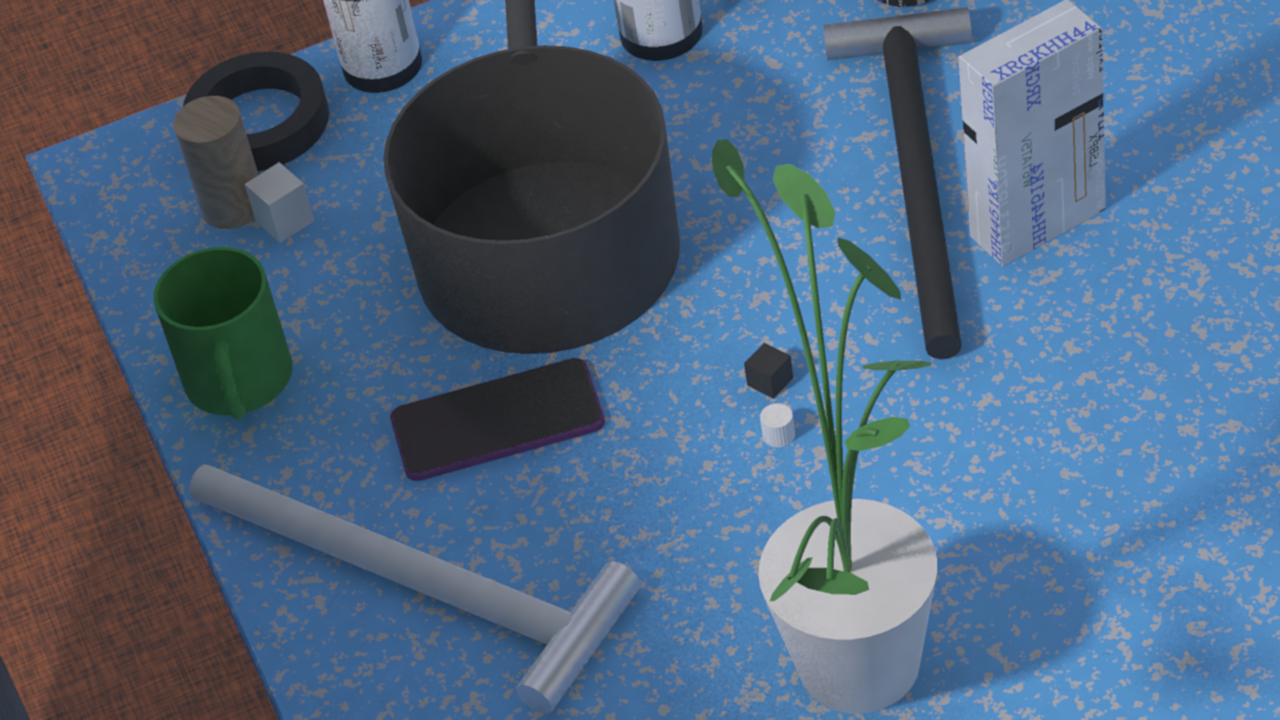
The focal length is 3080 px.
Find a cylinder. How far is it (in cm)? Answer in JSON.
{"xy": [217, 159], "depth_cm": 224.9}
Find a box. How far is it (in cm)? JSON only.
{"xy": [1034, 131], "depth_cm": 210.2}
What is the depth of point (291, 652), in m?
2.022
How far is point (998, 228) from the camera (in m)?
2.150
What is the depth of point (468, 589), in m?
2.008
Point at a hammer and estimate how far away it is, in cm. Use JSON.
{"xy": [442, 581], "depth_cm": 201.6}
